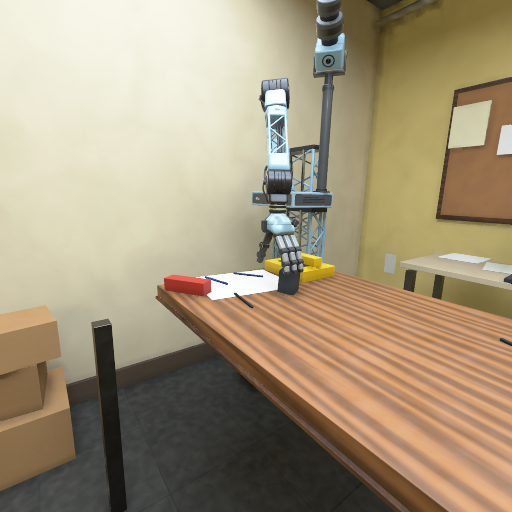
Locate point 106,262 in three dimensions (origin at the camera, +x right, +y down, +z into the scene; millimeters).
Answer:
(-793, 34, 1566)

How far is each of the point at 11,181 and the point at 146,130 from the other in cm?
65.5

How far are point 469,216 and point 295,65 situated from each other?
1.632m

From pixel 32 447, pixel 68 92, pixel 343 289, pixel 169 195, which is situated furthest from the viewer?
pixel 169 195

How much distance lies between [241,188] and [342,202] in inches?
42.75

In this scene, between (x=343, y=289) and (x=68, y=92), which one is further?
(x=68, y=92)

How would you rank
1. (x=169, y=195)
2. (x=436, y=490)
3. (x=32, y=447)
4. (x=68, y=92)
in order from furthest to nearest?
(x=169, y=195), (x=68, y=92), (x=32, y=447), (x=436, y=490)

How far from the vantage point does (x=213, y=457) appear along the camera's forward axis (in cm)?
128.4

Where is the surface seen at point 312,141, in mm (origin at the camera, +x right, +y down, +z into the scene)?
(438, -887, 2288)

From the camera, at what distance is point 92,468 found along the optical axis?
1220 millimetres

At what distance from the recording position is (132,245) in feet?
5.347

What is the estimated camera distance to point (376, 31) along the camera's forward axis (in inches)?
98.31

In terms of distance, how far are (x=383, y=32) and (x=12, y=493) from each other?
3.699 m

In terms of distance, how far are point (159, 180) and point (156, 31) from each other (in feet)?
2.430

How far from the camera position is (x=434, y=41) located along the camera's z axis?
86.83 inches

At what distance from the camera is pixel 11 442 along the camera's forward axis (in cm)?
111.2

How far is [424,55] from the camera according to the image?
7.445ft

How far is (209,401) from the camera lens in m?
1.628

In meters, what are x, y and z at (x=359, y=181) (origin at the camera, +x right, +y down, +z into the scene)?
(0.954, -0.687, 2.724)

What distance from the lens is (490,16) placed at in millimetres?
1933

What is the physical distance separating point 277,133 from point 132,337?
4.546 feet

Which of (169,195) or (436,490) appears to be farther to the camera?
(169,195)

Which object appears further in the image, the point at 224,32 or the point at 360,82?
the point at 360,82
